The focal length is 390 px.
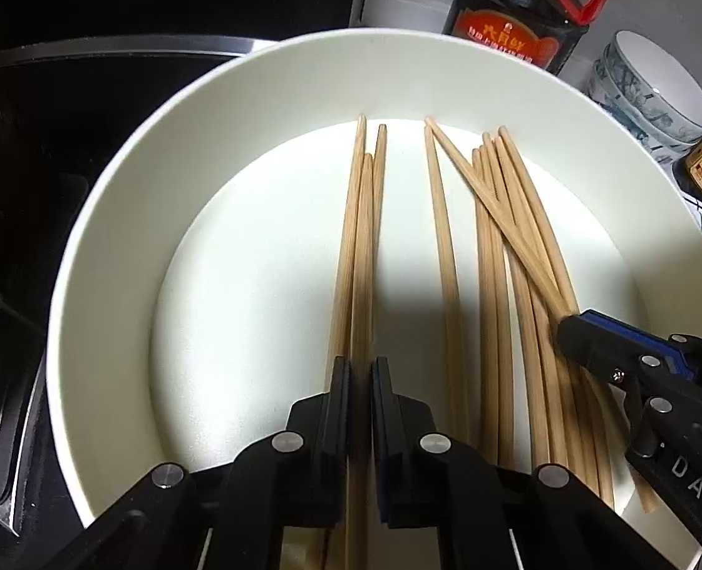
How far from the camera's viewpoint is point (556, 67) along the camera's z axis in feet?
0.704

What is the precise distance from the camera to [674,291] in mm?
162

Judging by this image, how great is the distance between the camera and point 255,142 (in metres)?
0.176

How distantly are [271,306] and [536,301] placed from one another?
4.78 inches

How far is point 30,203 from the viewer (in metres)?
0.178

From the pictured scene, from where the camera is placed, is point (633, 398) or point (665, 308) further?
point (665, 308)

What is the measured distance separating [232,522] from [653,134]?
1.115ft

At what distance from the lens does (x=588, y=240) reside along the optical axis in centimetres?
19.7

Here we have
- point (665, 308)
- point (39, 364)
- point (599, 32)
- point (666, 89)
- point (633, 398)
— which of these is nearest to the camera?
point (633, 398)

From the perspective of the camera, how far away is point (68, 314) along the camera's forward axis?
9.0 centimetres

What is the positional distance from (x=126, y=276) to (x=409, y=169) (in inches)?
5.75

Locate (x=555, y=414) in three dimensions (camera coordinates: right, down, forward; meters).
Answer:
(0.088, 0.057, 0.144)

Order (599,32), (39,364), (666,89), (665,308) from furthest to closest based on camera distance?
1. (599,32)
2. (666,89)
3. (665,308)
4. (39,364)

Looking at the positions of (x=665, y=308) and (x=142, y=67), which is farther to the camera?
(x=142, y=67)

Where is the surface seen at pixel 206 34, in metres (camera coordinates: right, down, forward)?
(-0.122, -0.208, 0.255)

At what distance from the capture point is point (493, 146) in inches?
8.17

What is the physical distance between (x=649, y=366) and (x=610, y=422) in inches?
2.46

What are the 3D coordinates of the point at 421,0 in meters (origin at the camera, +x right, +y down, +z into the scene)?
(0.063, -0.257, 0.274)

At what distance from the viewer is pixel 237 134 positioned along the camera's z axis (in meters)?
0.164

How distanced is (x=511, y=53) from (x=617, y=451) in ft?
0.806

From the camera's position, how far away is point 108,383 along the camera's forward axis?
107mm

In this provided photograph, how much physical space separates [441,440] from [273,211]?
0.130 m

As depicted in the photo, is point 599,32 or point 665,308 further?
point 599,32
